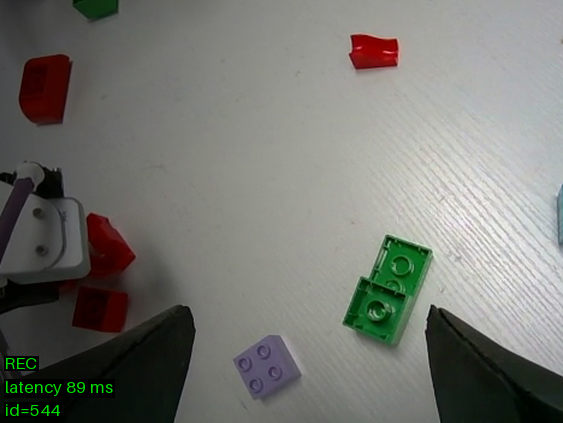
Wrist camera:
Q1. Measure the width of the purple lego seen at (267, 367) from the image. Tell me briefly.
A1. It's about 3.8 centimeters across.

